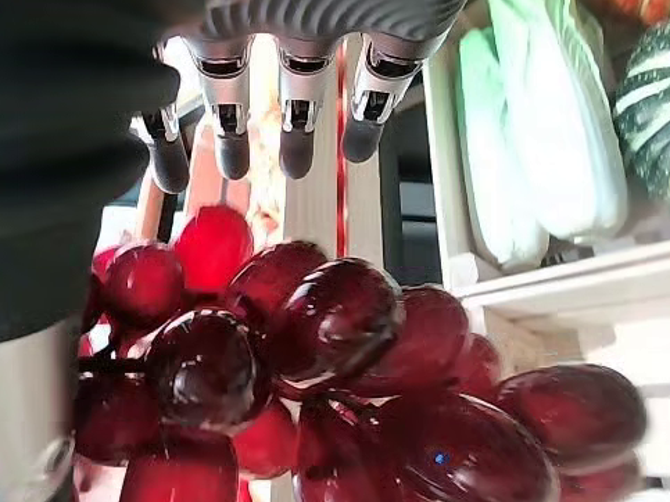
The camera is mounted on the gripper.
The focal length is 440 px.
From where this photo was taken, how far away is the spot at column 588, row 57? 49.1 centimeters.
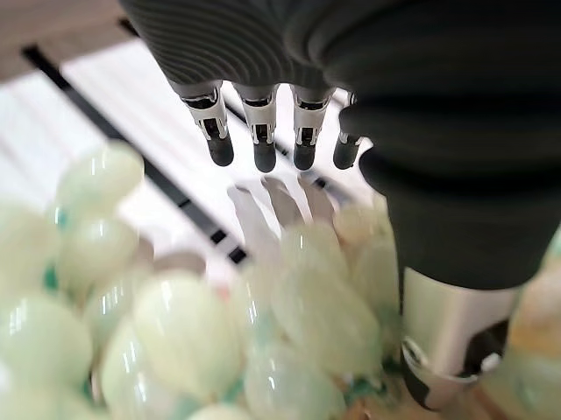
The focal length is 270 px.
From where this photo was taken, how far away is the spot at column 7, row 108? 18.9 centimeters.
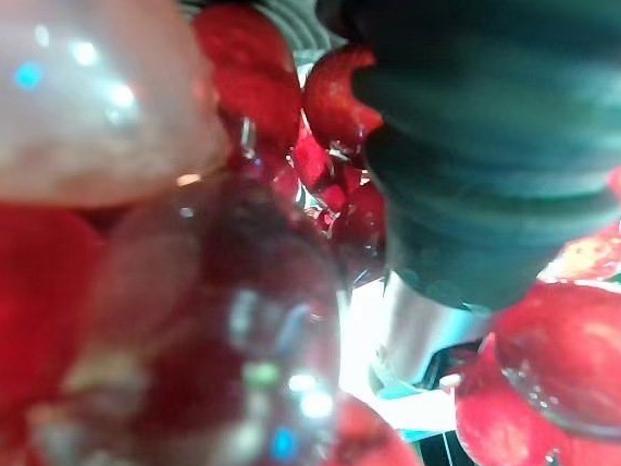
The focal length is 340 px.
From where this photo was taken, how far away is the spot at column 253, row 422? 6.4 centimeters.
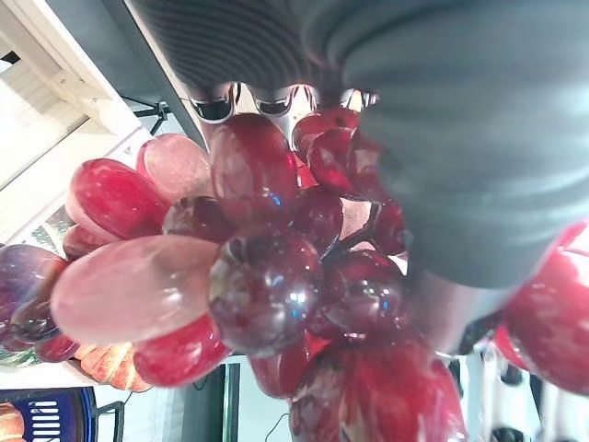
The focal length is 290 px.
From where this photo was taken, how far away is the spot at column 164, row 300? 7.8 centimeters.
